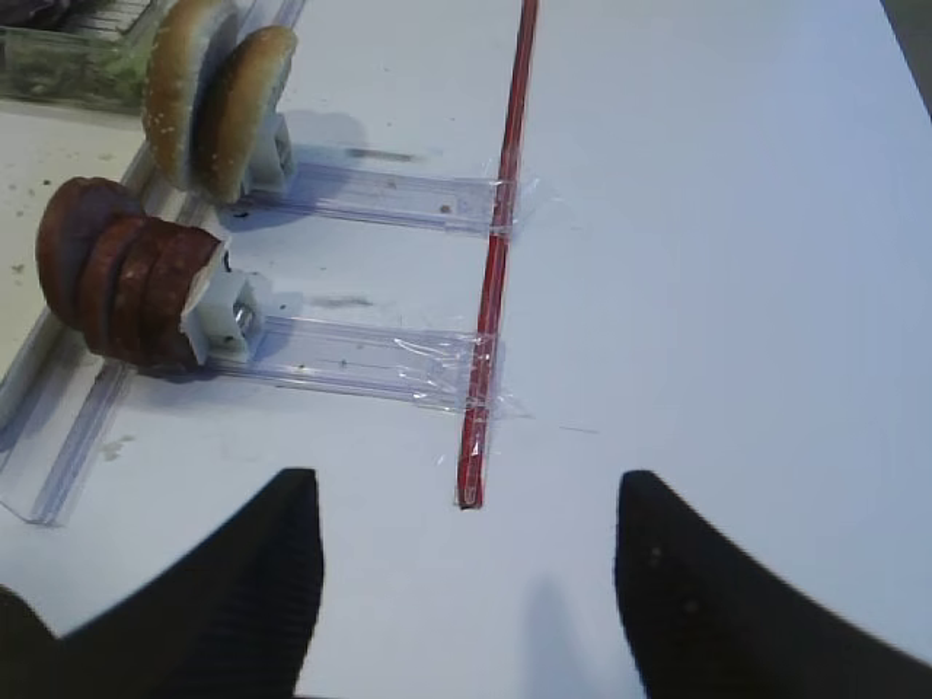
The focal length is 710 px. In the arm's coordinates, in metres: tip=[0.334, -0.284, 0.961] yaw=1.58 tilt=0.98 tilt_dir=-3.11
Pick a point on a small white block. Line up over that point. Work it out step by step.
Small white block: at (226, 312)
Where the gripper would land: (479, 684)
Error right in the image ≈ -0.104 m
Error up in the image ≈ 0.134 m
Image right, in the arm's axes = (cos(yaw), sin(yaw)) = (cos(1.58), sin(1.58)) = (-0.009, 1.000)
Image up, in the arm's axes = (-sin(yaw), cos(yaw)) = (-1.000, -0.009)
Move = error right · image right + error up · image up = -0.104 · (-0.009, 1.000) + 0.134 · (-1.000, -0.009) = (-0.133, -0.105) m
Target = tip + move = (0.334, -0.284) + (-0.133, -0.105) = (0.201, -0.389) m
Length of the move = √((-0.133)² + (-0.105)²) = 0.169 m
Lined up to begin with (within 0.02 m)? 0.169 ≥ 0.02, so no
